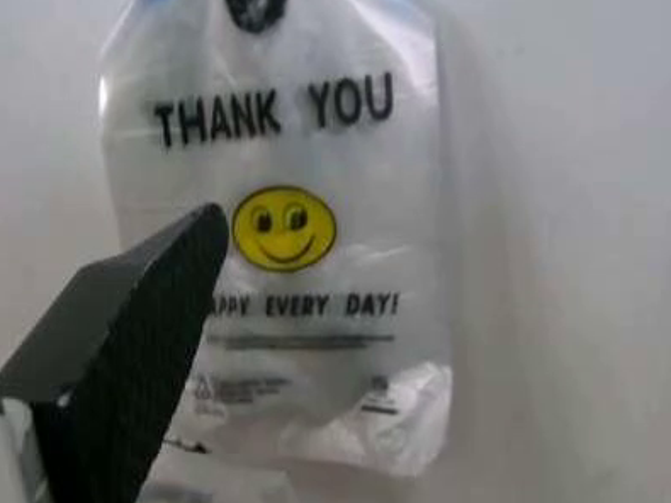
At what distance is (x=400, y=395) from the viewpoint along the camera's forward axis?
505 millimetres

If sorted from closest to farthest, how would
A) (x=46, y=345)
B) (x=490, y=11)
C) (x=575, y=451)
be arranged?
(x=46, y=345)
(x=490, y=11)
(x=575, y=451)

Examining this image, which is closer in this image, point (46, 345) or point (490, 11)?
point (46, 345)

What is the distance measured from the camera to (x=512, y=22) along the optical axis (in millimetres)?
471

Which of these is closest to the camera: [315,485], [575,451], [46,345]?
[46,345]

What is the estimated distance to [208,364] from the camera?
57.6 cm

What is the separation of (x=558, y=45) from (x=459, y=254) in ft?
0.56

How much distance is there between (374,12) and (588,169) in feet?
0.73

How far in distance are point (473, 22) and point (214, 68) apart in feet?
0.79

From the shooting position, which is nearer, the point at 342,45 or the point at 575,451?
the point at 342,45

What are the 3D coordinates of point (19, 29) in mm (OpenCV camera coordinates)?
(-327, -174, 602)

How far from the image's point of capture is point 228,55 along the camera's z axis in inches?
20.32

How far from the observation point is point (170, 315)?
0.10 m

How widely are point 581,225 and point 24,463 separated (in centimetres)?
50.3

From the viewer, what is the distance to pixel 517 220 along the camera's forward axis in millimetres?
510

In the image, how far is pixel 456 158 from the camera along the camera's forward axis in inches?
20.09

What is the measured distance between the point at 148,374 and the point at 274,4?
0.43 m

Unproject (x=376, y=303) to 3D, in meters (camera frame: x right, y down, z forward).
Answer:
(0.038, 0.035, 0.507)

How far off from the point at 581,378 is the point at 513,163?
0.18 m

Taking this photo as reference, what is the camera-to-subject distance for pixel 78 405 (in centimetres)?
7.8

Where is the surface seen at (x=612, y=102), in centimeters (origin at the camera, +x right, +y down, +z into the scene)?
(24.8, -10.0, 46.4)

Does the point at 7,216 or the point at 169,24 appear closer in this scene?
the point at 169,24

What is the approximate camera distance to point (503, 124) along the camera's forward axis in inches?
19.42
